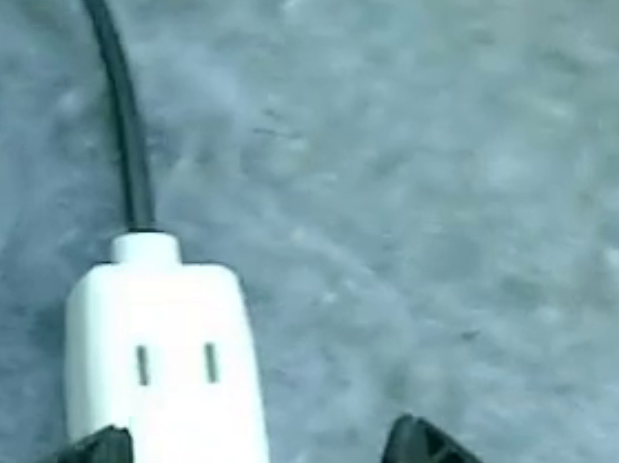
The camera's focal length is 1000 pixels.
1. How far away does the surface at [3, 116] sit from the point where this was shot? No need to be exact.
about 186 mm
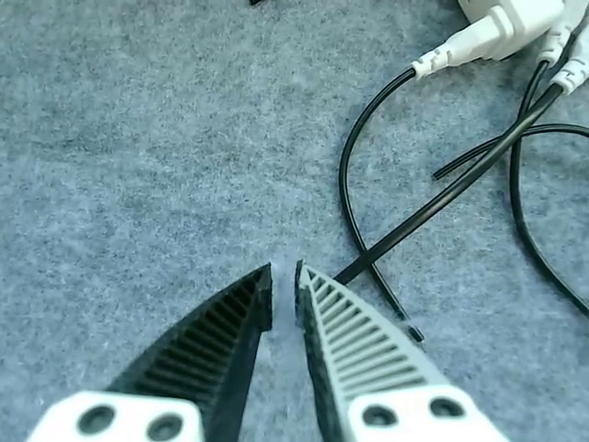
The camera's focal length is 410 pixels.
2. How far away does the surface at [457, 23] sit from the point where this was shot? No need to be exact.
about 186 mm
